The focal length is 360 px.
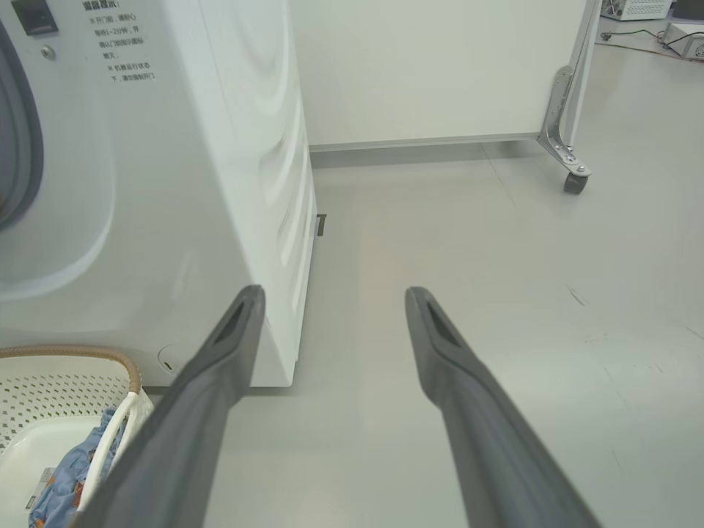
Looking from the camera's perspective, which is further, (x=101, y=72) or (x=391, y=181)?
(x=391, y=181)

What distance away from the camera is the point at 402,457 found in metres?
0.451

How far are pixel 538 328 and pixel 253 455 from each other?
1.602 feet

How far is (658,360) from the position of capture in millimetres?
547

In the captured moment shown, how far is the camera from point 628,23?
269.3 cm

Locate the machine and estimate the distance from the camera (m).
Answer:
[182,183], 0.280 m

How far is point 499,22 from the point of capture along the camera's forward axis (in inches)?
33.03

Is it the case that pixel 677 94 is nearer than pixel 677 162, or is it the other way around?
pixel 677 162

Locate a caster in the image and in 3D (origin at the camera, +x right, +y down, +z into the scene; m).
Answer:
(575, 182), at (0.516, -0.189, 0.891)

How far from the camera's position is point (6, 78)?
0.795 feet

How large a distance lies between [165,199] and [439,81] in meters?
0.812

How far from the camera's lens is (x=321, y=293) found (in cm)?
69.5

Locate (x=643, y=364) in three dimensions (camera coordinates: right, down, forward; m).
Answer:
(0.429, 0.148, 0.545)

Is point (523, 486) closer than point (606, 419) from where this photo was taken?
Yes

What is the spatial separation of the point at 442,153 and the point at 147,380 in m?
1.002

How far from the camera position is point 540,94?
0.940 metres

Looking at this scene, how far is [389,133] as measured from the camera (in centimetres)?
98.6

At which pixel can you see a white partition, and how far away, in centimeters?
(439, 66), 88.8 centimeters

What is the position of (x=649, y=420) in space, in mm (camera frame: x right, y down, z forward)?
(391, 206, 477)

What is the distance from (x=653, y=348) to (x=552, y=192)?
470mm
